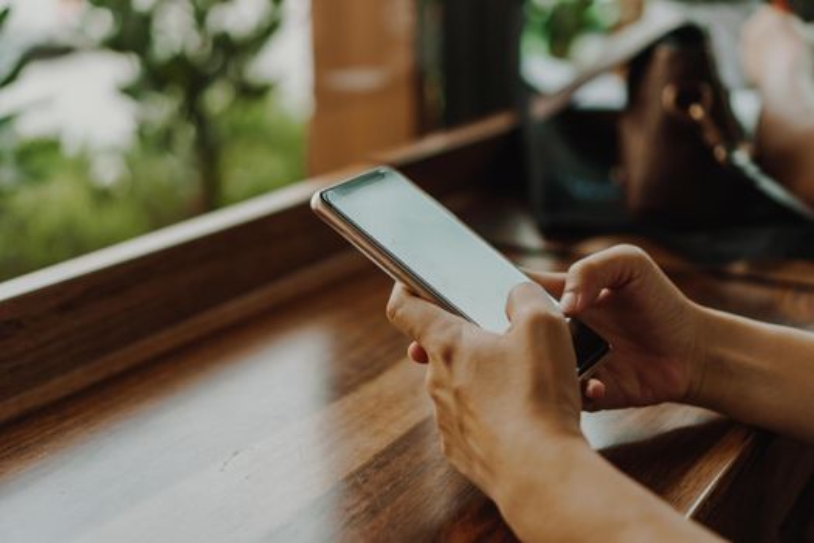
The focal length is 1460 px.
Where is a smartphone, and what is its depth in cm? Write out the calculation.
Position in the image: (433, 252)
Endpoints: (331, 186), (597, 360)
Apparent size = sqrt((597 - 331)^2 + (360 - 186)^2) = 318 px
Actual size ≈ 13.5 cm
Distance = focal length * actual size / apparent size = 1460 * 13.5 / 318 = 62.0 cm
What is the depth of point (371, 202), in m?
0.623
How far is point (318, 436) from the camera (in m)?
0.632
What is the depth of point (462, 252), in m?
0.641
